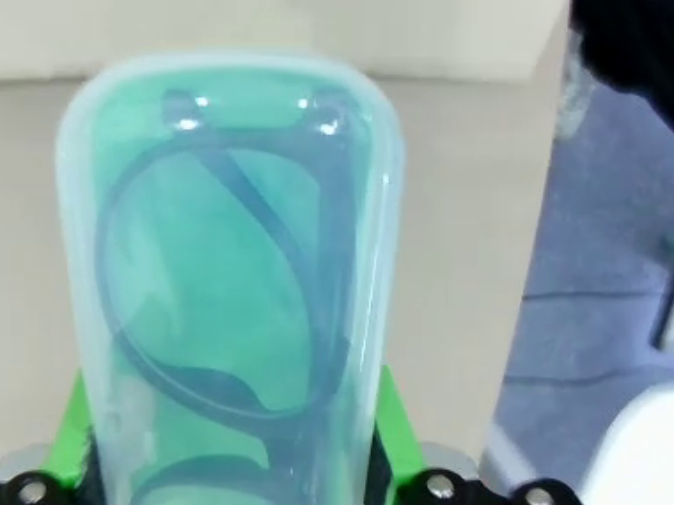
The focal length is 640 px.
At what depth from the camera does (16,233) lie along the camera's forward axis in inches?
12.28

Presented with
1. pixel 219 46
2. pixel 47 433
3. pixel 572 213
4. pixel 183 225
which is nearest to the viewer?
pixel 183 225

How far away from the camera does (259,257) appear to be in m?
0.11

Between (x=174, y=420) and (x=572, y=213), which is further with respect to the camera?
(x=572, y=213)

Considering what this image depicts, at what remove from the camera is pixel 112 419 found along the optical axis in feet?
0.37

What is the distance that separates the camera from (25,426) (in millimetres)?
360

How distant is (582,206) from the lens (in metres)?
1.50

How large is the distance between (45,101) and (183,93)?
231 millimetres

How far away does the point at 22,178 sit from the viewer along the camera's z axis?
0.30 m

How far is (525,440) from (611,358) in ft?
1.13

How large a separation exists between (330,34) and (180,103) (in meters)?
0.19

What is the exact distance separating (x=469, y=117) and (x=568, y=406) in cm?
163.0

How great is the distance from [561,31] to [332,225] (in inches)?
12.14

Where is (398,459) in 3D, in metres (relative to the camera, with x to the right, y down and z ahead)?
(0.012, 0.038, 0.112)

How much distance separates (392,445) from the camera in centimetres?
11.7

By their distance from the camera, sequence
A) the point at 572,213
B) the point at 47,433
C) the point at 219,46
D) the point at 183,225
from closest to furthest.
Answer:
the point at 183,225, the point at 219,46, the point at 47,433, the point at 572,213

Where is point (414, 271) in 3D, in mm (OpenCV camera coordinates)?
(47, 12, 390)

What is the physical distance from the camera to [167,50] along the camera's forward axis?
265mm

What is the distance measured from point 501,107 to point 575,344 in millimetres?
1475

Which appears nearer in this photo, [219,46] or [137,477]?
[137,477]

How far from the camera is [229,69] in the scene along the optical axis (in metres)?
0.10

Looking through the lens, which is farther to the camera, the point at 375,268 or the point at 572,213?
the point at 572,213

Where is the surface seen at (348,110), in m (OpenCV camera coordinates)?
(0.002, -0.023, 0.104)
